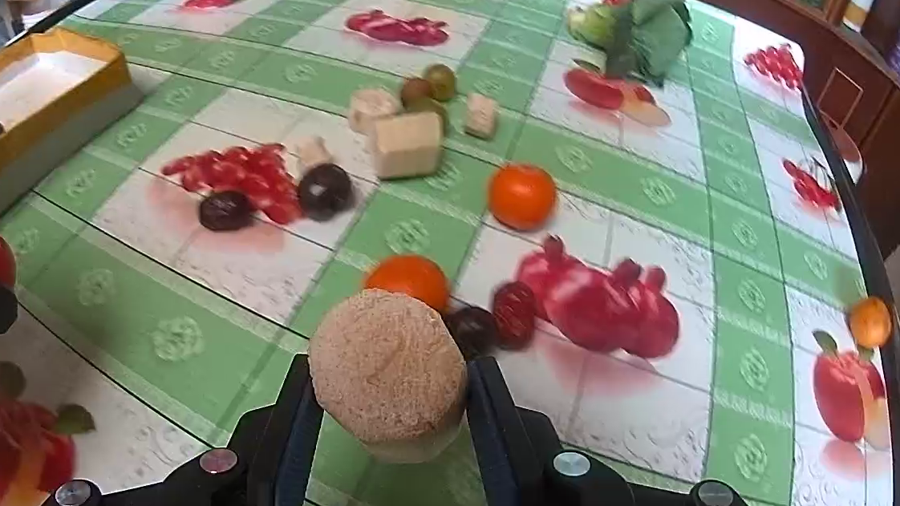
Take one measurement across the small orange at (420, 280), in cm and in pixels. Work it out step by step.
Actual span ≈ 3.0 cm
Edge pixels: (375, 266), (449, 289)
Apparent span = √((449 − 375)² + (289 − 266)²) = 77 px
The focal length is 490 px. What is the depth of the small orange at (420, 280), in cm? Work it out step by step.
Depth = focal length × actual span ÷ apparent span = 490 × 3.0 ÷ 77 = 19.1 cm
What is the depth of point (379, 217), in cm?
24.6
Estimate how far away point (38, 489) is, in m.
0.143
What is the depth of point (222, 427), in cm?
17.3
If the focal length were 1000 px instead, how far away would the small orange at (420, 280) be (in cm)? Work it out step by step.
Depth = focal length × actual span ÷ apparent span = 1000 × 3.0 ÷ 77 = 39.0 cm
